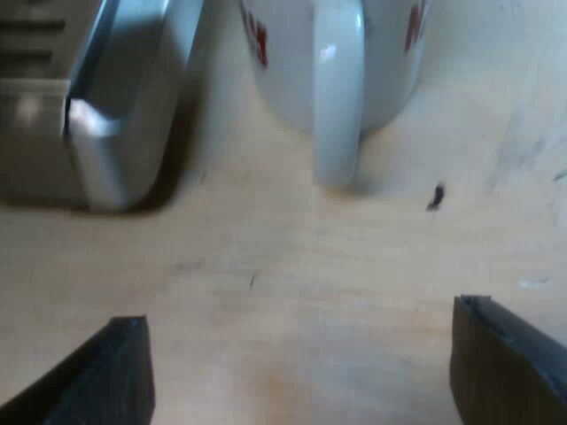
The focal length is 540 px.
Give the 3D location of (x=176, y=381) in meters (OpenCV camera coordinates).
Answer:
(-0.044, 0.061, 0.208)

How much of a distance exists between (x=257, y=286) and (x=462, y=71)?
15.0 cm

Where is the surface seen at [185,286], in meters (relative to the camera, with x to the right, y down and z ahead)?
(-0.044, 0.027, 0.227)

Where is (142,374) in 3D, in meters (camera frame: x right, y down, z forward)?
(-0.029, 0.029, 0.106)

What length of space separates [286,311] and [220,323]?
2.7cm

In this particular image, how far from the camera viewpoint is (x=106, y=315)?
0.733ft

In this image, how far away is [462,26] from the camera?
0.286 m

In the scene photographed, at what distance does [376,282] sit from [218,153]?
0.321 ft

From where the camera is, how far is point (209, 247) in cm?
23.5

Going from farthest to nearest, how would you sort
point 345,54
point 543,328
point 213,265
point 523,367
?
point 213,265
point 543,328
point 345,54
point 523,367

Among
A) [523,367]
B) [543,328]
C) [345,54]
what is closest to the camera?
[523,367]

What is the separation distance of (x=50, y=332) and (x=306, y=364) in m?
0.105

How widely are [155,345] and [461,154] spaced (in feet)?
0.516

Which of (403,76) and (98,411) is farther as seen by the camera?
(403,76)

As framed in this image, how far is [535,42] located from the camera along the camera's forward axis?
0.910ft

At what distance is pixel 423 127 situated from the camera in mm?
257

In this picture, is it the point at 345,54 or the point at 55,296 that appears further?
the point at 55,296

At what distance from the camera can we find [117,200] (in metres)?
0.228

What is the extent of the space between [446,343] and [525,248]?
5.4 centimetres

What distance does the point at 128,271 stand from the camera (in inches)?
9.13

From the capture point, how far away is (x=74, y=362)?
8.8 cm

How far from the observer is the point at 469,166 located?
245 millimetres

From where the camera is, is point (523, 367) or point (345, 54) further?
point (345, 54)
